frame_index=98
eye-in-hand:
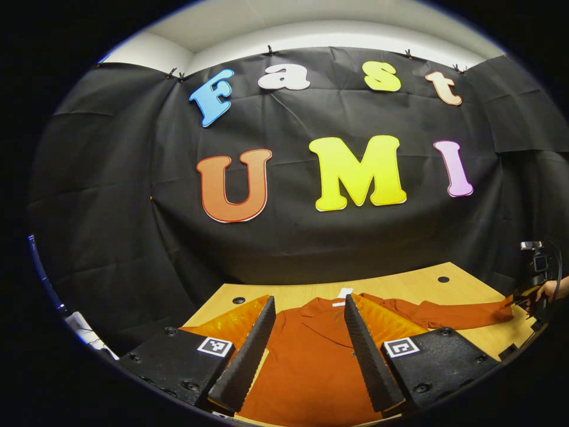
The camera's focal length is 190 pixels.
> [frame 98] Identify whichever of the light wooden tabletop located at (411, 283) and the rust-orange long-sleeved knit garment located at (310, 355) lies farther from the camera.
the light wooden tabletop
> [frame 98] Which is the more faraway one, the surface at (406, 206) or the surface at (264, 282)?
the surface at (264, 282)
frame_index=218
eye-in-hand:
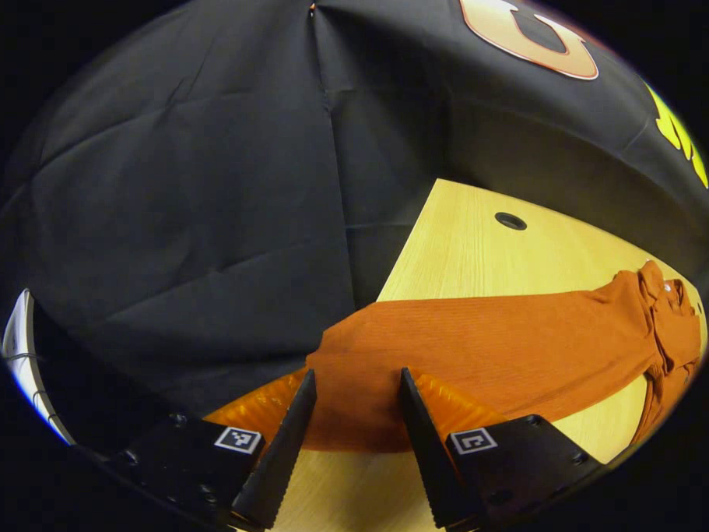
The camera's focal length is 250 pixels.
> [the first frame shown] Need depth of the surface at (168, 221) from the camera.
76.8 cm
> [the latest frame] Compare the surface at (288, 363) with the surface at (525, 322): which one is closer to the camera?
the surface at (525, 322)
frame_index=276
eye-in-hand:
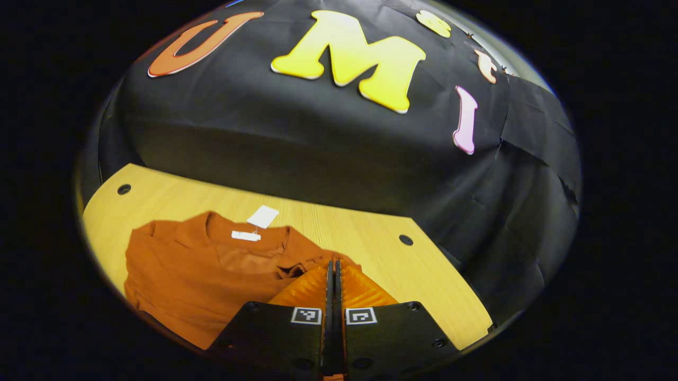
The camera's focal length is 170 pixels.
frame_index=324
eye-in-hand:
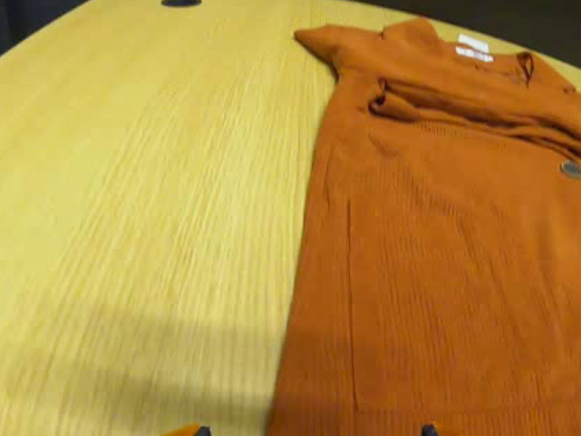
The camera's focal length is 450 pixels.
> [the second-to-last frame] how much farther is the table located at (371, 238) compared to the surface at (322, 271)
29.3 cm
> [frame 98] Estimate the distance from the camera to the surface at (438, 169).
56.6 cm
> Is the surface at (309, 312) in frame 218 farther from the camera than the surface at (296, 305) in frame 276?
yes
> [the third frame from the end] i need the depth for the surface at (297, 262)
50.8 cm
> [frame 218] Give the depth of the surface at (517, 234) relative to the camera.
28.9 cm
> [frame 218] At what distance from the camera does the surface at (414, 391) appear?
10.9 cm
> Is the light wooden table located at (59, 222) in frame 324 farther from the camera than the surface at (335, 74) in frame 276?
no
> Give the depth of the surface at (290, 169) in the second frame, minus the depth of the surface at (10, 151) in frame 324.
16.7 cm
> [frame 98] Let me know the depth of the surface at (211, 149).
72.2 cm
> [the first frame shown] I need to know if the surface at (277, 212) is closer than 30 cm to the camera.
no
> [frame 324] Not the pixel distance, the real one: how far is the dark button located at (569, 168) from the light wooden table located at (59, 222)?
37.0 cm
